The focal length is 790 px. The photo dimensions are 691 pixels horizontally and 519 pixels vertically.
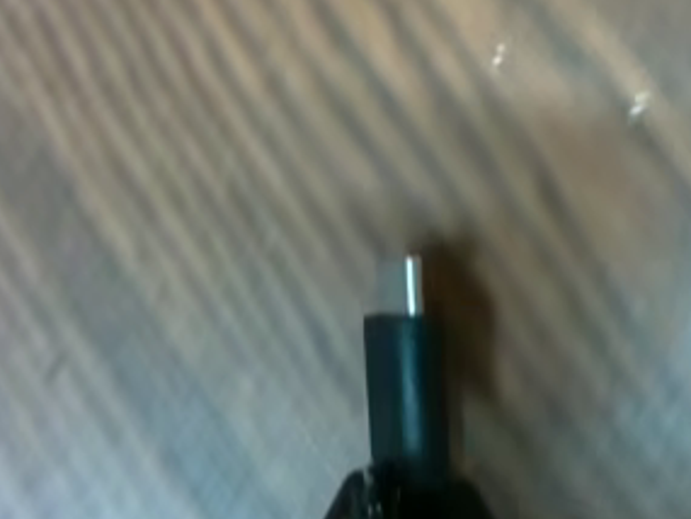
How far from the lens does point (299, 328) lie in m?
0.11

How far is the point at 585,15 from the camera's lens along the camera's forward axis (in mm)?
102

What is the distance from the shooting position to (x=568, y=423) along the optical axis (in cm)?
9.8

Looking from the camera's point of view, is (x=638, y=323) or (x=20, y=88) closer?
(x=638, y=323)

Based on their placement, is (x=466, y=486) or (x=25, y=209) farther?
(x=25, y=209)

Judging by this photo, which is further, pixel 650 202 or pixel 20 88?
pixel 20 88

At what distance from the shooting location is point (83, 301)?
0.376ft

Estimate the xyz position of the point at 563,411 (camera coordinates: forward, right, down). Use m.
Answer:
(0.099, 0.028, 0.019)

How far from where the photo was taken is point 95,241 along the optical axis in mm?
115

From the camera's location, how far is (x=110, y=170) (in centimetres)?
11.5

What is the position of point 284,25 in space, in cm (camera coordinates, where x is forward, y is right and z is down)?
(11.1, -0.8, -3.3)

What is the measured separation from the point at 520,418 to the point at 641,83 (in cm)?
4.7

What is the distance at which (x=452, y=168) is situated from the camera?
104 millimetres

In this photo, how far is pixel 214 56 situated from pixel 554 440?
0.07 m

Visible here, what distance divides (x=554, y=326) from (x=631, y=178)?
22 millimetres

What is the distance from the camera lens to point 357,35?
10.9 cm

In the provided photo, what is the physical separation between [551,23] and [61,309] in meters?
0.08

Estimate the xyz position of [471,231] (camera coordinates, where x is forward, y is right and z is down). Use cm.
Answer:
(10.3, 1.7, -0.4)

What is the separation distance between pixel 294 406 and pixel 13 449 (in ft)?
0.13

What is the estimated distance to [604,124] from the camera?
0.329 feet
